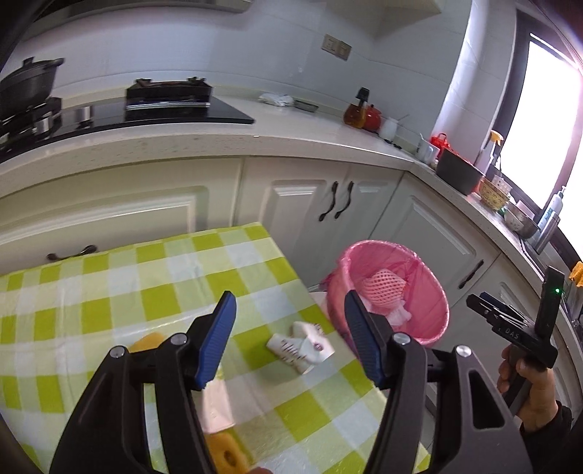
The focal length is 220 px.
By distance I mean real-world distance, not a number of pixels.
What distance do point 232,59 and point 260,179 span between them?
0.635 m

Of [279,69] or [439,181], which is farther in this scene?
[279,69]

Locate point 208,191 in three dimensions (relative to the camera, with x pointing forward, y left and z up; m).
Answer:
(0.394, 0.152, 0.090)

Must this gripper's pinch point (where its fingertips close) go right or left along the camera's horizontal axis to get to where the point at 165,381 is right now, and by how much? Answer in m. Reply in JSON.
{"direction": "left", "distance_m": 0.037}

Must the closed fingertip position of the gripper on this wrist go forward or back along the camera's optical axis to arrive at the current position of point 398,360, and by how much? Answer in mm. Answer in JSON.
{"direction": "back", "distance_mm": 65}

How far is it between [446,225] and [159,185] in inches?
31.26

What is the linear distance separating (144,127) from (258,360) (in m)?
0.389

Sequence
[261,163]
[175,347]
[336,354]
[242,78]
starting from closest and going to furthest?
[175,347]
[336,354]
[261,163]
[242,78]

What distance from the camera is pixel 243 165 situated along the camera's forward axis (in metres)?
0.396

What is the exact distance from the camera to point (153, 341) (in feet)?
0.699

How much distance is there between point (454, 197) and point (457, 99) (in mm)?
641

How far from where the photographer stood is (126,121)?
0.852 ft

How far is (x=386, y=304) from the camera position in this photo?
41.7 cm

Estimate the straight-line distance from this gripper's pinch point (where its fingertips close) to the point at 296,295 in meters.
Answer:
0.249

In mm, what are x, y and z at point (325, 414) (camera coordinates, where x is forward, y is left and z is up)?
(227, -46, -227)

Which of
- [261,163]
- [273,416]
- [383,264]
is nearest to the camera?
[273,416]

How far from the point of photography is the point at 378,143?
681 millimetres

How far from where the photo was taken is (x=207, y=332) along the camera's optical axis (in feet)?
0.252

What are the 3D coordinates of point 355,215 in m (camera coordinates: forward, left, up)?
(0.731, -0.217, 0.082)

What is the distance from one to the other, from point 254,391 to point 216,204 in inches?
13.26

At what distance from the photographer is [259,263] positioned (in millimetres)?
404

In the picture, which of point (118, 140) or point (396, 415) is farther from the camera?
point (118, 140)

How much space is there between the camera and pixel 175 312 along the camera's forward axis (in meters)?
0.282

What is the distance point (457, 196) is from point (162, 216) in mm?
776

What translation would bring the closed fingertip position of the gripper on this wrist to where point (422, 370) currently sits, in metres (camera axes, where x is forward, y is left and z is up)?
(-0.075, -0.043, -0.008)

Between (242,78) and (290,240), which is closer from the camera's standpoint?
(290,240)

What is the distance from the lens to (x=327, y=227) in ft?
2.266
